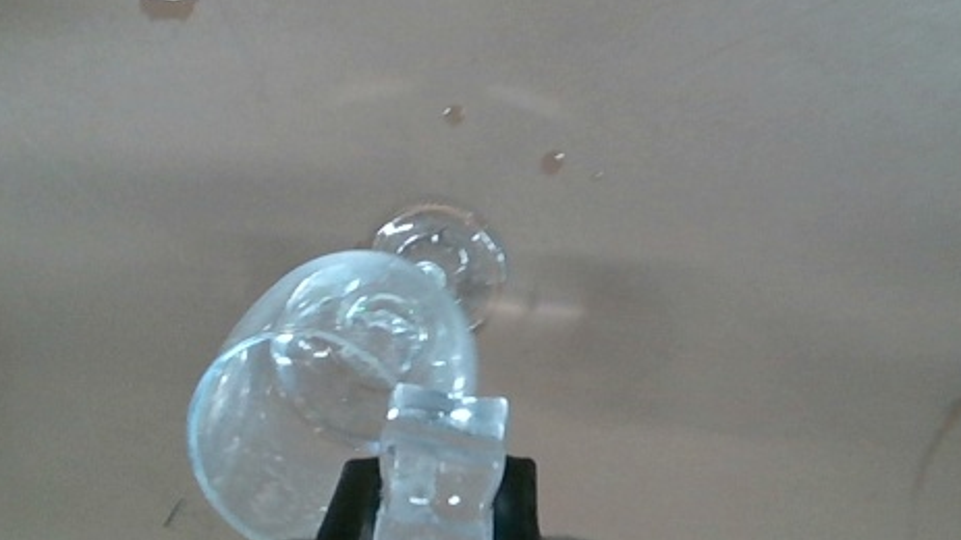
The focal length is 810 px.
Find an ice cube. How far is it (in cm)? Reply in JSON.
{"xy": [443, 474], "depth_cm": 14.4}
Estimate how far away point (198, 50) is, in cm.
40.1
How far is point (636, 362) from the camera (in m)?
0.40
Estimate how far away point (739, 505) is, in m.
0.40
